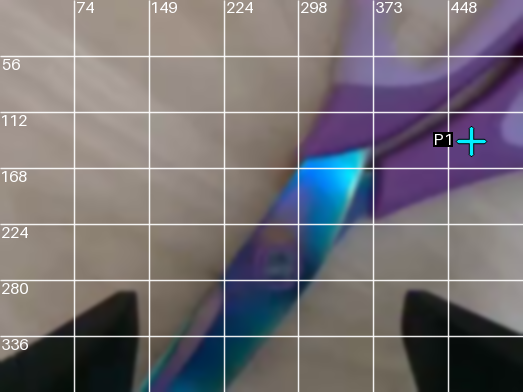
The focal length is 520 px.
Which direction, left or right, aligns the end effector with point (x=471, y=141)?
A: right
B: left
A
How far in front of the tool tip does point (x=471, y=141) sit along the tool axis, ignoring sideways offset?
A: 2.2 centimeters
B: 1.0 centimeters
B
